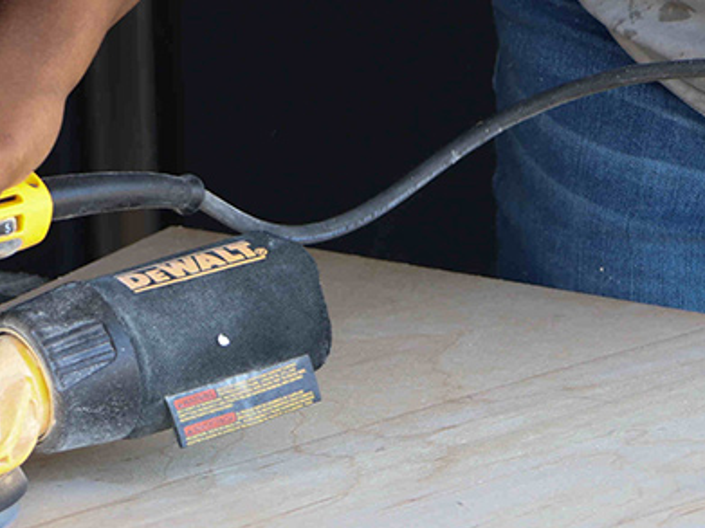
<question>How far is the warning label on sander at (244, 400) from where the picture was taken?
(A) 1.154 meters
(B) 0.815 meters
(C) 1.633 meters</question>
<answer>(A) 1.154 meters</answer>
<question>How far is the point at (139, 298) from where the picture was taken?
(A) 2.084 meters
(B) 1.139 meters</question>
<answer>(B) 1.139 meters</answer>
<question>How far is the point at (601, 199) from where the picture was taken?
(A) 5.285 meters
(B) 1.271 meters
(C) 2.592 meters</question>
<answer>(B) 1.271 meters</answer>
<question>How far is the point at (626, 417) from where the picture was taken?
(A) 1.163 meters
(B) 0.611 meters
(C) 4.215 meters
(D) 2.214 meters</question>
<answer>(A) 1.163 meters</answer>
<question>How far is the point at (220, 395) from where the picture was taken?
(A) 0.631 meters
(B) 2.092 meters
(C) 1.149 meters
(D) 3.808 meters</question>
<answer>(C) 1.149 meters</answer>
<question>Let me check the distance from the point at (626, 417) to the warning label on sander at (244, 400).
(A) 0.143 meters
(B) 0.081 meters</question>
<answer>(A) 0.143 meters</answer>
